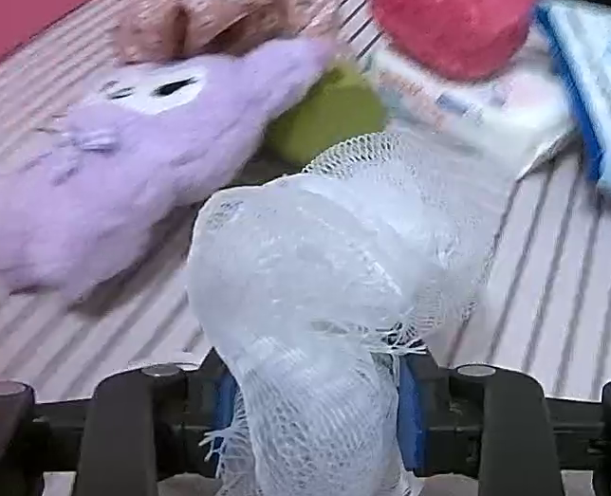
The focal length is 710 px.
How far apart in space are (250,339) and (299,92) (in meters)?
0.107

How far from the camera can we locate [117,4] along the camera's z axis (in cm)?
35.1

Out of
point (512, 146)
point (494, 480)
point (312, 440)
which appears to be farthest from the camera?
point (512, 146)

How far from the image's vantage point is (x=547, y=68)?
0.833ft

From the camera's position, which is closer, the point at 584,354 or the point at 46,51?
the point at 584,354

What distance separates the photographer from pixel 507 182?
232mm

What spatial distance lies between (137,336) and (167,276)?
0.077 ft

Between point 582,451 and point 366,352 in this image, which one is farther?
point 366,352

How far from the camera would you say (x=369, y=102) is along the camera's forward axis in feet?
0.733

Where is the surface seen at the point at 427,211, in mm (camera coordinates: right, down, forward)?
(24, -7, 141)

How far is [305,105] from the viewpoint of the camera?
0.700ft

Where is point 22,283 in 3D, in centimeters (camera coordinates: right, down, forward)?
(-7.9, 1.1, 18.8)

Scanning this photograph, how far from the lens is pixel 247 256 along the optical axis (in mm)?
126

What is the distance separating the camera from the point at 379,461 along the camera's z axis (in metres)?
0.116

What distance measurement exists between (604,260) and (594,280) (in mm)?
10

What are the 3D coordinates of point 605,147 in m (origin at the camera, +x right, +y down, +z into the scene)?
(0.092, -0.029, 0.202)

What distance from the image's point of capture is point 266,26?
22.2cm

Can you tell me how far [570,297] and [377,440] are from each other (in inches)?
3.98

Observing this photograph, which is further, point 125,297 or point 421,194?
point 125,297

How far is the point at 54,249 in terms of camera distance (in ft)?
0.579

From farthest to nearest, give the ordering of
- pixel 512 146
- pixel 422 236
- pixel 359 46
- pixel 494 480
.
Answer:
pixel 359 46 → pixel 512 146 → pixel 422 236 → pixel 494 480

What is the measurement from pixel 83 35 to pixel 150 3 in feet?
0.372
